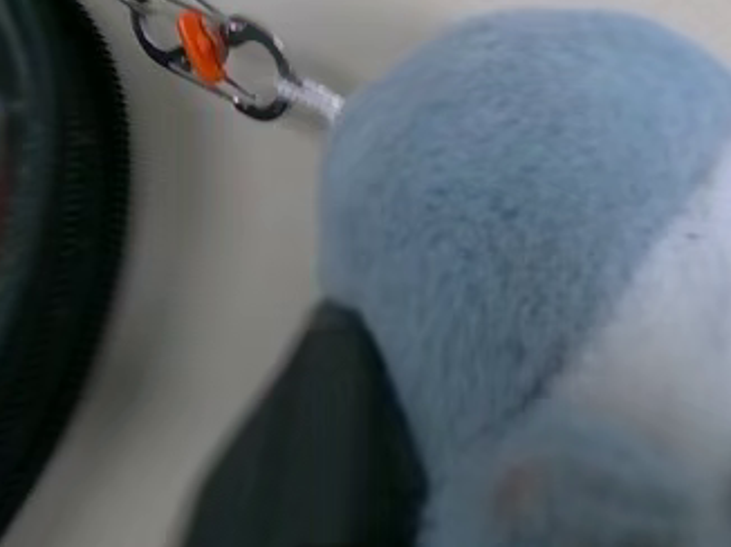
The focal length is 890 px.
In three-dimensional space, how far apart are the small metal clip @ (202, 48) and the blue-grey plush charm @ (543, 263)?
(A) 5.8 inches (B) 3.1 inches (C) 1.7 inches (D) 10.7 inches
B
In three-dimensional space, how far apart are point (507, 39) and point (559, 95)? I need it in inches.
0.4 inches
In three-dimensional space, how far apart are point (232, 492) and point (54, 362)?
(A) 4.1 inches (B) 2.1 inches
B
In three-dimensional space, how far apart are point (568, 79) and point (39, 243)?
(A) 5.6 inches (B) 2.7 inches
B
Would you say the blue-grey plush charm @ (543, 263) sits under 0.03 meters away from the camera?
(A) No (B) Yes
A
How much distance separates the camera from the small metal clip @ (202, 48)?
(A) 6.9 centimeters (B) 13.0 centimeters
B
